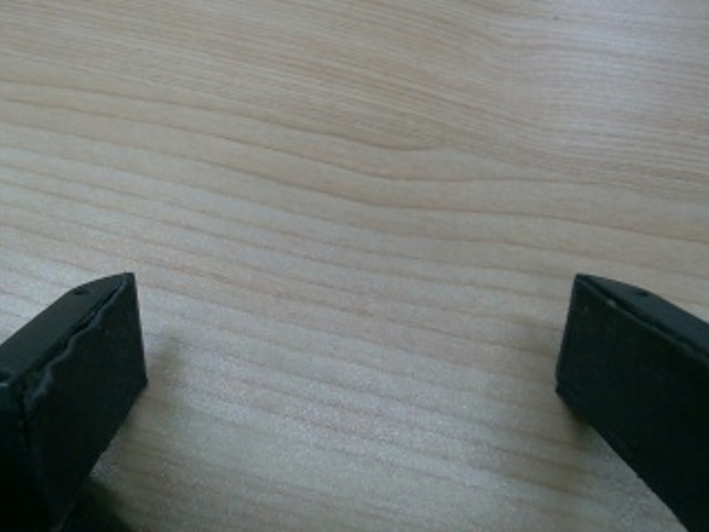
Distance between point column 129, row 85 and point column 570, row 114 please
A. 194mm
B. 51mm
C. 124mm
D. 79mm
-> C.
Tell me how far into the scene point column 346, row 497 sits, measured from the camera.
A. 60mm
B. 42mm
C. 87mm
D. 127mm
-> C.
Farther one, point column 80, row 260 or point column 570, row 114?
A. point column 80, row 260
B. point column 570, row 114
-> B.
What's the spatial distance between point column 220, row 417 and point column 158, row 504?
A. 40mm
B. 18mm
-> B.
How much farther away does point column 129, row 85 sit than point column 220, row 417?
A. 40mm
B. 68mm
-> A.
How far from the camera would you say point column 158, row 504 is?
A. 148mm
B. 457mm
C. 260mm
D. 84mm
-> D.
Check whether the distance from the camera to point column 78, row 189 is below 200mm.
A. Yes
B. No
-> A.
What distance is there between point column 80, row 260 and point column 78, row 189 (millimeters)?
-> 21mm
